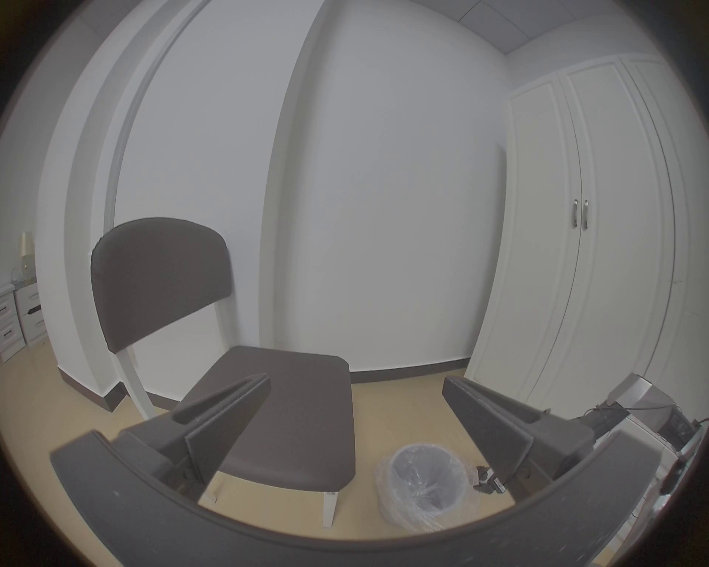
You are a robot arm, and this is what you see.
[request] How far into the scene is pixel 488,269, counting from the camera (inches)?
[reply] 43.2
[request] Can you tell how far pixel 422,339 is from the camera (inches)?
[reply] 42.8
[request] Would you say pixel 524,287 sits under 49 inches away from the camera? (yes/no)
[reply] yes
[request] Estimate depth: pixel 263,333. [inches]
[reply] 25.0
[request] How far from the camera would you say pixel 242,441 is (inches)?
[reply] 9.6
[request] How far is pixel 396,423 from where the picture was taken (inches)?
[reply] 30.8
